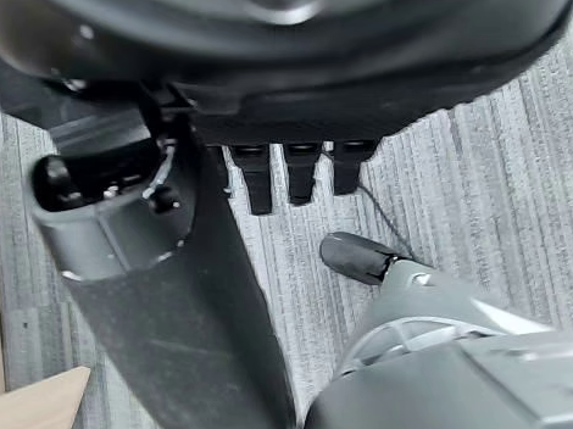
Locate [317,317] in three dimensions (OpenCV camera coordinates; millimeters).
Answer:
(48, 163, 577)

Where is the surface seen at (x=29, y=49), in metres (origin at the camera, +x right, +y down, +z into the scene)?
(-0.033, -0.021, 0.047)

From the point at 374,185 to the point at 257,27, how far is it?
560 millimetres

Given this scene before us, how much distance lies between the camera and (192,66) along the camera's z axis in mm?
49

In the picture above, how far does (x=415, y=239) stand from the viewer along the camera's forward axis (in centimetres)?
56.8

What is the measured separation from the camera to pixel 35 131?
67.7 centimetres

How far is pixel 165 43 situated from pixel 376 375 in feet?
0.426

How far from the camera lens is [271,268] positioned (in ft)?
1.963

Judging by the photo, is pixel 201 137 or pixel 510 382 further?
pixel 510 382

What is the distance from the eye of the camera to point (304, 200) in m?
0.154

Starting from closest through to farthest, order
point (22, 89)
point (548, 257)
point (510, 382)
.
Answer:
point (22, 89) → point (510, 382) → point (548, 257)

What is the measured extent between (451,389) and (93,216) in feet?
0.374

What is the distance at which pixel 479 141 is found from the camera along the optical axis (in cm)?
57.2

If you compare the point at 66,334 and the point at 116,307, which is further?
the point at 66,334

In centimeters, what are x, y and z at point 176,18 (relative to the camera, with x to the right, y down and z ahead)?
(-1.3, -2.3, 4.4)

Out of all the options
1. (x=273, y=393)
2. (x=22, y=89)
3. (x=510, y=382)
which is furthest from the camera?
(x=510, y=382)

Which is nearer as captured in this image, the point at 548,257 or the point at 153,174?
the point at 153,174

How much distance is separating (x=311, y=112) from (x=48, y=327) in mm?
750

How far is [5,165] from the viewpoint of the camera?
0.677 metres

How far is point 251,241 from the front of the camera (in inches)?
23.99

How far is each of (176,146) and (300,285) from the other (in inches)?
21.38

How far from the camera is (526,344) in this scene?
13.4 cm
